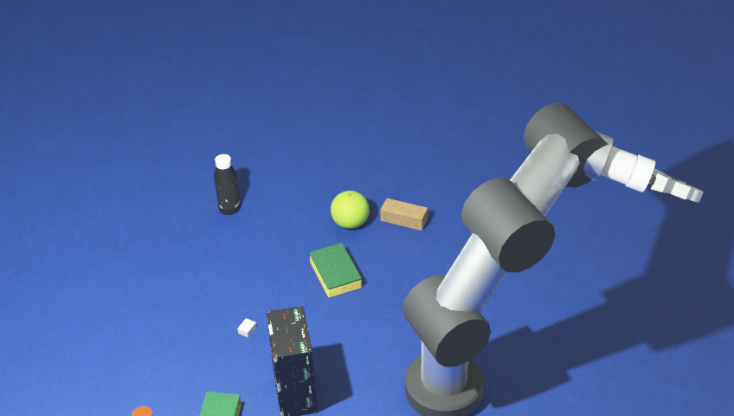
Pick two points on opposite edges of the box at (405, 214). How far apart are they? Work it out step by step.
Physical span ≈ 9.3 cm
Opposite edges: (381, 209), (427, 219)
Span in the image = sqrt((427 - 381)^2 + (219 - 209)^2) = 47 px
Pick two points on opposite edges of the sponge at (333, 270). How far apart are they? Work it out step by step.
Physical span ≈ 7.3 cm
Opposite edges: (318, 278), (351, 261)
Span in the image = sqrt((351 - 318)^2 + (278 - 261)^2) = 37 px
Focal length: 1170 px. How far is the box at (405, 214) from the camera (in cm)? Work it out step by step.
Distance from the camera = focal length * physical span / span in the image = 1170 * 9.3 / 47 = 231.5 cm
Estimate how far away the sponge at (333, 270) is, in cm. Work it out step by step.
Distance from the camera = focal length * physical span / span in the image = 1170 * 7.3 / 37 = 230.8 cm
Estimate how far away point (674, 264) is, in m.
2.232
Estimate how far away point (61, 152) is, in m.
2.525
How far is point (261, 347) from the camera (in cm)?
210.3
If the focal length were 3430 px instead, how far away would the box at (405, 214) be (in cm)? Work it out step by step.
Distance from the camera = focal length * physical span / span in the image = 3430 * 9.3 / 47 = 678.7 cm
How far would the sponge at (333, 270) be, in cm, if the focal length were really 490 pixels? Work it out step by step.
Distance from the camera = focal length * physical span / span in the image = 490 * 7.3 / 37 = 96.7 cm
